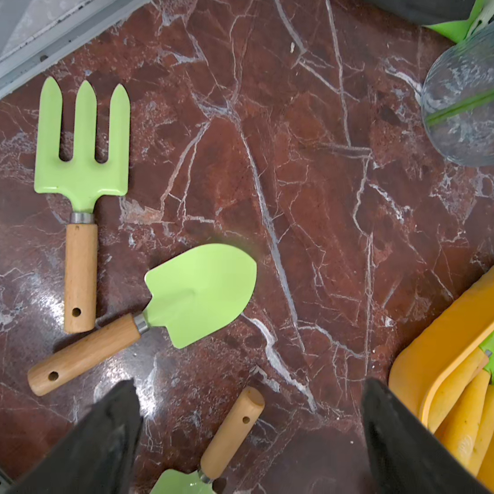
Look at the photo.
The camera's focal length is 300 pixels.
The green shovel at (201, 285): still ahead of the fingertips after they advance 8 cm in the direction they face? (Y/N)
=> Y
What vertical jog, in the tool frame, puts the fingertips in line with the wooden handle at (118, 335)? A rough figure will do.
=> 10 cm down
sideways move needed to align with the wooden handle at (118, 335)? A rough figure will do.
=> 11 cm to the left
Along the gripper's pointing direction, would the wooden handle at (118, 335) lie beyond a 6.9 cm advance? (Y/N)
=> Y
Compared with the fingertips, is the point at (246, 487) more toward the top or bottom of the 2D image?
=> bottom
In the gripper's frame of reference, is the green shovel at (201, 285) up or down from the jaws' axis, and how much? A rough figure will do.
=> 8 cm down
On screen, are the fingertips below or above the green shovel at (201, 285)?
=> below
